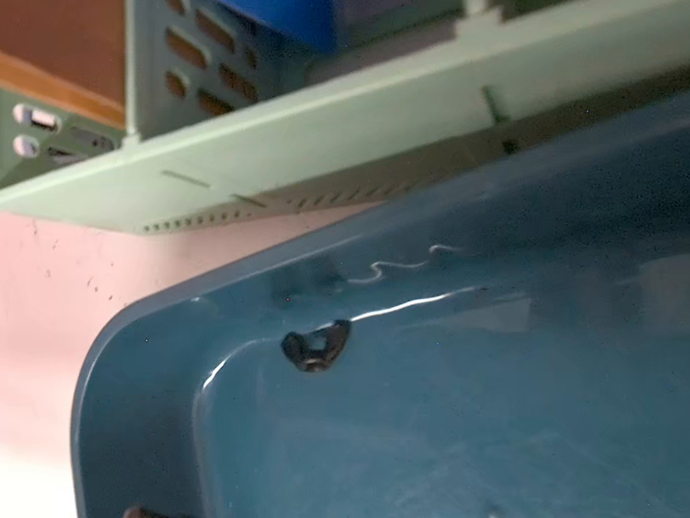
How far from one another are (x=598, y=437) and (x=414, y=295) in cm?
6.1

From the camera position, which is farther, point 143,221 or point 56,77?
point 143,221

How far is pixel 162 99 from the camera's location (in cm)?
13.4

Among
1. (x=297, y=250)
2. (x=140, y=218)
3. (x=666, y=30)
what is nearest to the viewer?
(x=666, y=30)

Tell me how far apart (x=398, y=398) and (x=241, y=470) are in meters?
0.074

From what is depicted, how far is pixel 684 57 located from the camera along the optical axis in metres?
0.101

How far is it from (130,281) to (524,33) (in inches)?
7.95

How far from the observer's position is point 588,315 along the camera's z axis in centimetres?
16.3

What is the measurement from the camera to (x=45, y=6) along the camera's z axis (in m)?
0.102

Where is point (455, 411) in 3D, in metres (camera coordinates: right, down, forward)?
(0.033, 0.047, 0.172)

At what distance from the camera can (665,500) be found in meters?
0.154

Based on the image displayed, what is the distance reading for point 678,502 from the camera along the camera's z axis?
0.504ft

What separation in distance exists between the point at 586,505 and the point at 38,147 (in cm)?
21.9

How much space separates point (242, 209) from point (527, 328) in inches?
3.97

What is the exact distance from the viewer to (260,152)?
0.126 m

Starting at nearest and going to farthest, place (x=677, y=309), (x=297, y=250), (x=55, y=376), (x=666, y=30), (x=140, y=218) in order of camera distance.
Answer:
(x=666, y=30) < (x=297, y=250) < (x=677, y=309) < (x=140, y=218) < (x=55, y=376)

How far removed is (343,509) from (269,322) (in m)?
0.071

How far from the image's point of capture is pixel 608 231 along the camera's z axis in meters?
0.159

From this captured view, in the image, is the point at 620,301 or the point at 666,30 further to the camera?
the point at 620,301

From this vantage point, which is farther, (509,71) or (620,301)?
(620,301)

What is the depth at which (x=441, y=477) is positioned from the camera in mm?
172

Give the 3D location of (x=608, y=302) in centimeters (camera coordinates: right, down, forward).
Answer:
(6.8, 1.2, 16.2)

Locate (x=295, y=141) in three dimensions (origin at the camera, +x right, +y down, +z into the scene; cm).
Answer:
(-1.3, -2.7, 12.1)
